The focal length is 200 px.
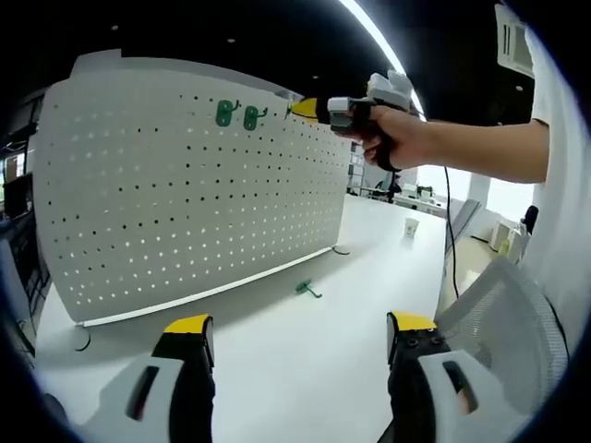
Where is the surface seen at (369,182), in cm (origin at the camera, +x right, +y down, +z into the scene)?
(195.9, -119.7, 504.4)

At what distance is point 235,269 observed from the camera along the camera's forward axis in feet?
1.174

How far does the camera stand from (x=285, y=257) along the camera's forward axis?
0.460m

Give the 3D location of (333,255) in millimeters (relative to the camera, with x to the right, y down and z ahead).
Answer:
(103, 86, 563)

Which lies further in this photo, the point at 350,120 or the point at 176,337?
the point at 350,120

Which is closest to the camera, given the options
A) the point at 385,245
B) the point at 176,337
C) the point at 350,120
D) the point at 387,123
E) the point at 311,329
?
the point at 176,337

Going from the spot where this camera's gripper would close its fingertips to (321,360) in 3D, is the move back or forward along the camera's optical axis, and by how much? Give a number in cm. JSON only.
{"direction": "forward", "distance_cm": 9.7}

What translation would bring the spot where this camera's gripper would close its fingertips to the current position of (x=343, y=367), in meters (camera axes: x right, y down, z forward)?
(0.064, 0.142, 0.084)

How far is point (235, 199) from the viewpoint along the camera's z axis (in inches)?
12.59

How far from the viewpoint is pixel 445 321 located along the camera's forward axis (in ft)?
0.861

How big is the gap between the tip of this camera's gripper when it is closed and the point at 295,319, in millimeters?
205

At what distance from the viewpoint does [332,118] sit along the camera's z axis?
0.256 metres

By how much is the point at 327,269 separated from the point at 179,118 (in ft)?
1.464

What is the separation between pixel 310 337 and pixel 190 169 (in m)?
0.309

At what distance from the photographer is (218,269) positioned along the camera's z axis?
1.082 ft

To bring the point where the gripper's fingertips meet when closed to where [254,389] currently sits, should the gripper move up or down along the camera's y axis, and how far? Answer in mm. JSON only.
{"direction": "down", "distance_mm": 143}

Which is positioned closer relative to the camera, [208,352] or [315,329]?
[208,352]

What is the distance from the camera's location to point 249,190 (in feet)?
1.100

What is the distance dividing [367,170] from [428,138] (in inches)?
211.08

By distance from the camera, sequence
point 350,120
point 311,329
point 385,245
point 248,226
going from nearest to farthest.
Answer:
1. point 350,120
2. point 311,329
3. point 248,226
4. point 385,245

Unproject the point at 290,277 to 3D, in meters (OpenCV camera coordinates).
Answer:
(-0.019, 0.116, 0.429)

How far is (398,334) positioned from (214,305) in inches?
12.36

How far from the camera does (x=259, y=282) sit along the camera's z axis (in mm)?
394

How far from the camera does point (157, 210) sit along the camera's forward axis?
22.4cm

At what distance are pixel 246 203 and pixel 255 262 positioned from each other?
0.420 feet

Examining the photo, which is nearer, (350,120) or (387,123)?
(387,123)

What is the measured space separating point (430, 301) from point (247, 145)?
1.652 ft
